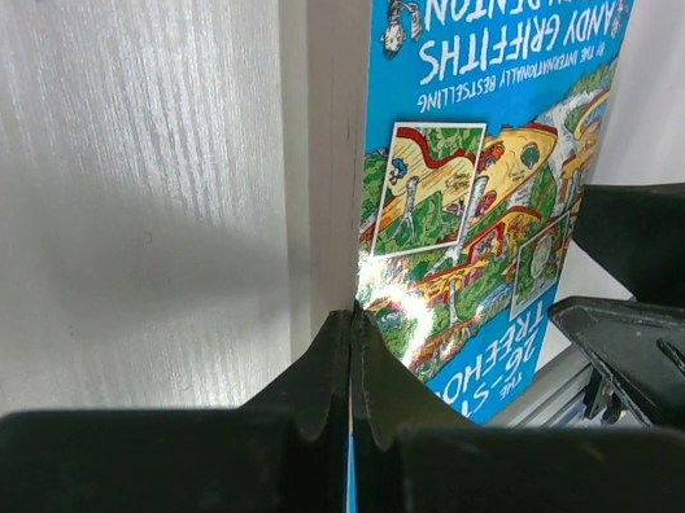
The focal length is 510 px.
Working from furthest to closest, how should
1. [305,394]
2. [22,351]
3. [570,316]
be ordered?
[570,316] → [22,351] → [305,394]

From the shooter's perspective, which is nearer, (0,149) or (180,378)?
(0,149)

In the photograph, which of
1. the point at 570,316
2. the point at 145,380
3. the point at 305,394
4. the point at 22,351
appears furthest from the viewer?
the point at 570,316

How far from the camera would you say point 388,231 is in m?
0.130

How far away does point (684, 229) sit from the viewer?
22.4 cm

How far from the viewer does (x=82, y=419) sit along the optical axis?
35 mm

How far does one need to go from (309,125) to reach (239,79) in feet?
0.063

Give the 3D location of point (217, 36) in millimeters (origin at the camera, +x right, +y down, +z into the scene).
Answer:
(-26, -46, 105)

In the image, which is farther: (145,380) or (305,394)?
(145,380)

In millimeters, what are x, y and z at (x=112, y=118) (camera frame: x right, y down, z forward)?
(-45, -27, 98)

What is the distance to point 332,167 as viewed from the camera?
0.390 ft

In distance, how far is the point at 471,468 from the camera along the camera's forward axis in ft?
0.103

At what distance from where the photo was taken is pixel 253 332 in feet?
0.480

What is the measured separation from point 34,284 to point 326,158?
6.7cm

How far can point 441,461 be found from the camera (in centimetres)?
3.2

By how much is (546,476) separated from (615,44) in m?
0.188

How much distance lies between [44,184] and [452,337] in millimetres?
129

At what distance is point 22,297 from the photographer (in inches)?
3.97

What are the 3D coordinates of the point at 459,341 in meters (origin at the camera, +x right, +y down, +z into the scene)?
(0.041, 0.030, 0.178)

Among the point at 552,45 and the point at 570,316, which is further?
the point at 570,316

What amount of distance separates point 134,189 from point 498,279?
0.416 ft

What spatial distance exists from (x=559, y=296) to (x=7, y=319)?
0.271m

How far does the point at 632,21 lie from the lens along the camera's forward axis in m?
0.219
